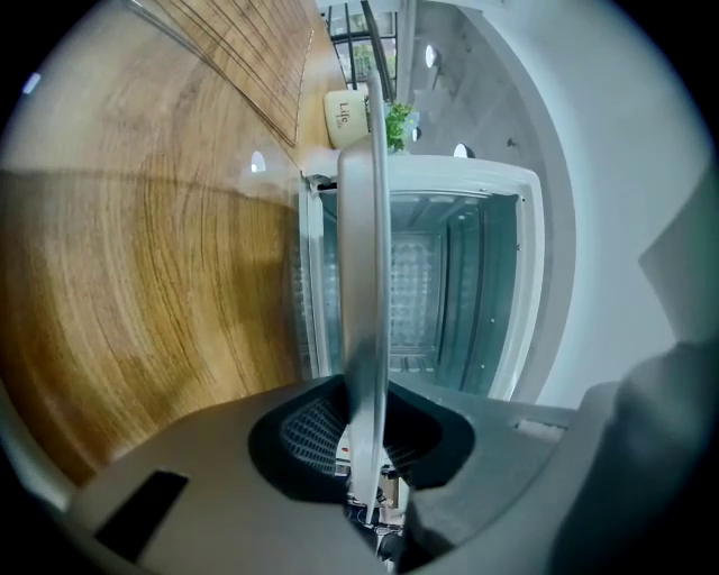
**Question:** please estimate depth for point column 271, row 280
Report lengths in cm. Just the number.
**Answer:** 13.9

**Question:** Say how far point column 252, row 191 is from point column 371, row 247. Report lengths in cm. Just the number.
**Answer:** 11.1

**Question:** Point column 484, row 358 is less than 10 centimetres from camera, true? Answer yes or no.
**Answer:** no

